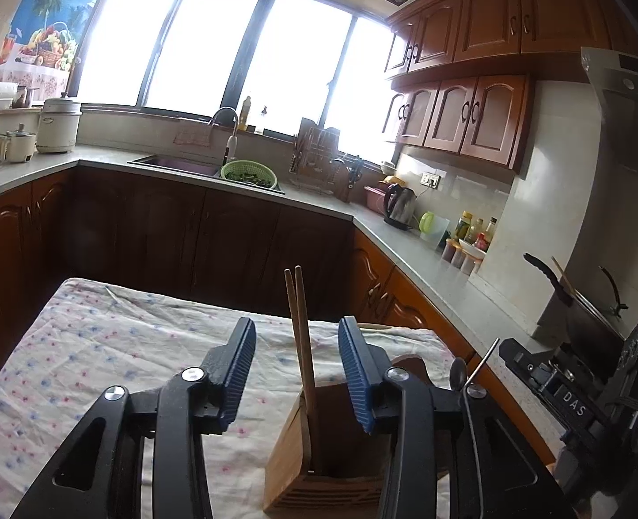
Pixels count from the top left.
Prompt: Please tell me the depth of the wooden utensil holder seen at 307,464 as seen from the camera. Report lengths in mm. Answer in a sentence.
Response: The camera is separated from the wooden utensil holder seen at 307,464 by 133 mm.

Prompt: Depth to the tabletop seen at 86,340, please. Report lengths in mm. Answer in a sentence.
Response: The depth of the tabletop seen at 86,340 is 258 mm.

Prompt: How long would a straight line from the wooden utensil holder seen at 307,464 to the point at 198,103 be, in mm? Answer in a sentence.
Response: The distance of the wooden utensil holder seen at 307,464 from the point at 198,103 is about 2018 mm.

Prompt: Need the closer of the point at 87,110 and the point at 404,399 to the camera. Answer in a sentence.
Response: Of the point at 87,110 and the point at 404,399, the one in front from the camera's view is the point at 404,399.

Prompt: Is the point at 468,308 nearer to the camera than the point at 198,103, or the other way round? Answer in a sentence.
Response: Of the point at 468,308 and the point at 198,103, the one nearer the lens is the point at 468,308.

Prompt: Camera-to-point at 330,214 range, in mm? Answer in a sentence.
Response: The z-distance from the camera to the point at 330,214 is 1285 mm.

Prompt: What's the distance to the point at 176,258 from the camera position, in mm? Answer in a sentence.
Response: From the viewpoint of this photo, the point at 176,258 is 1213 mm away.

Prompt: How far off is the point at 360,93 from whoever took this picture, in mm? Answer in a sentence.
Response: The point at 360,93 is at a depth of 1768 mm.

